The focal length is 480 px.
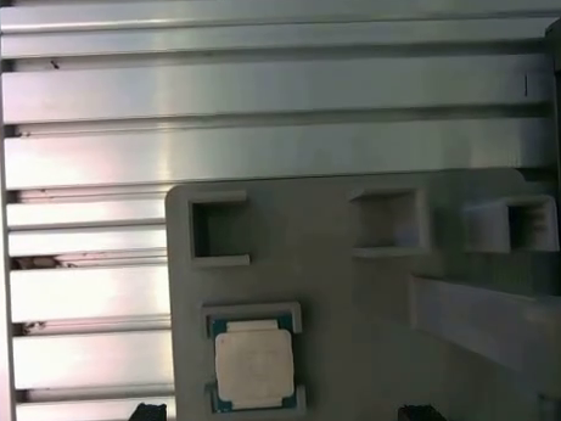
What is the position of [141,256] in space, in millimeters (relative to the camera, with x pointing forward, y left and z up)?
(284, 83, -27)

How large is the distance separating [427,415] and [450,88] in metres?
0.229

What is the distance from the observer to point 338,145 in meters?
0.296

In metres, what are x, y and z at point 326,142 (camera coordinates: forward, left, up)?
(0.296, -0.028, 0.041)

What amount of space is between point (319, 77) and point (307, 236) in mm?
98

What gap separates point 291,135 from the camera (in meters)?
0.294

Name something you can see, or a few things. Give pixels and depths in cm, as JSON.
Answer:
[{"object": "grey holder plate", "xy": [352, 299], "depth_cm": 28.6}]

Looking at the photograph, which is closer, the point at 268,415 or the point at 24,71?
the point at 268,415

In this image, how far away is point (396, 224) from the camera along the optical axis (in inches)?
11.24

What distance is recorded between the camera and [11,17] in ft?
0.934

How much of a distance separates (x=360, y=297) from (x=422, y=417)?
16.0cm

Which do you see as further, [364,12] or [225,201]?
[364,12]

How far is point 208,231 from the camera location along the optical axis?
28.1cm

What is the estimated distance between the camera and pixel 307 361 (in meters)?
0.281

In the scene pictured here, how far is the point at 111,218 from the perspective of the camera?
28.4 cm

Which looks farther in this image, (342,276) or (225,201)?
(342,276)

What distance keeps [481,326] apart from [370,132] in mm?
139

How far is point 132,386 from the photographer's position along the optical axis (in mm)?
279
